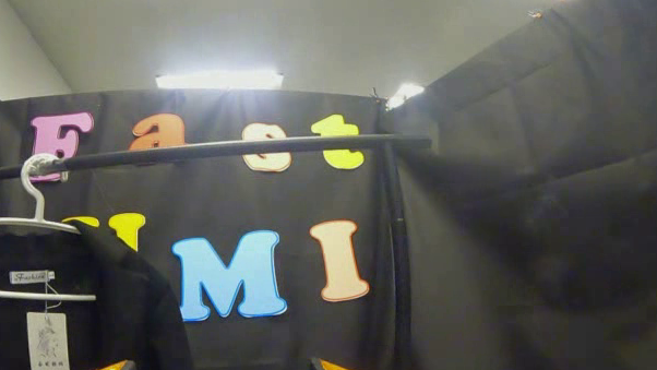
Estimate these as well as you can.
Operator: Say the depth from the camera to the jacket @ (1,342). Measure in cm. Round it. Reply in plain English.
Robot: Estimated at 21 cm.
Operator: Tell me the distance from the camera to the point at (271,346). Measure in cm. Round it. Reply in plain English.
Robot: Looks like 89 cm.
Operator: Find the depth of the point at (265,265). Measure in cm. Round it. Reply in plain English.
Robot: Approximately 100 cm.
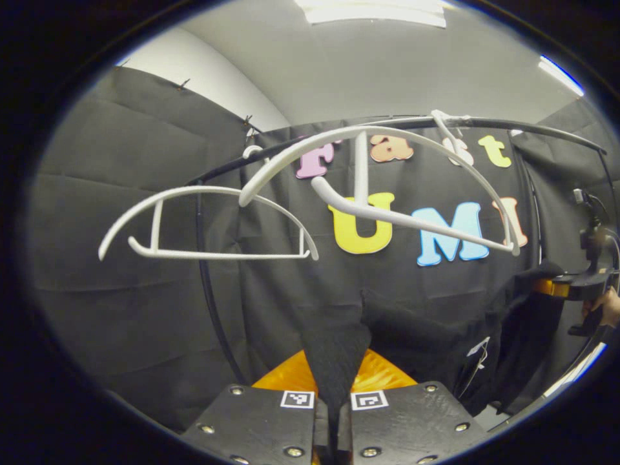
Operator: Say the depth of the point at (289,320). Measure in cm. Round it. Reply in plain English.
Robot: Estimated at 93 cm.
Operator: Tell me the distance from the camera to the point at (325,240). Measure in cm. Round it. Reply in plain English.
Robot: Looks like 97 cm.
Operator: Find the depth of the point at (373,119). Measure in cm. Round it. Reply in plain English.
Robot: Approximately 104 cm.
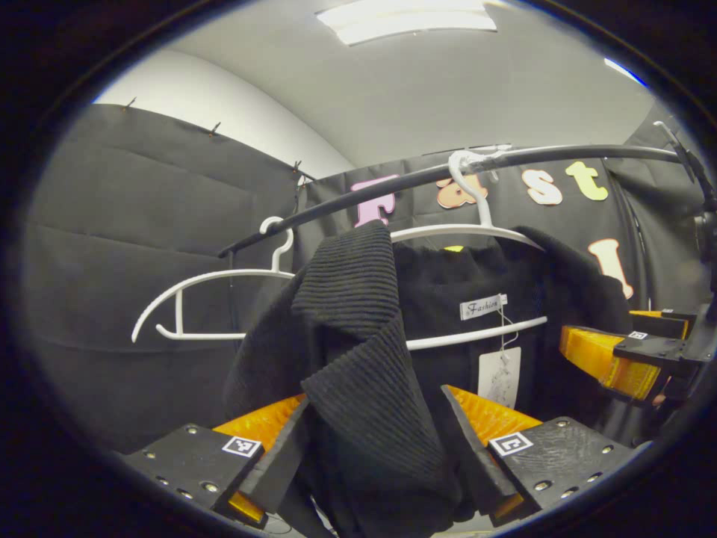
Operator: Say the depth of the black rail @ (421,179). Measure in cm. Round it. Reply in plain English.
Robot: Estimated at 24 cm.
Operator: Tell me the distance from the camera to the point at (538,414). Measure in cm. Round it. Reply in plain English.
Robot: Looks like 15 cm.
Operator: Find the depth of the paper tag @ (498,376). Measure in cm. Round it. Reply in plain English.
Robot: Approximately 18 cm.
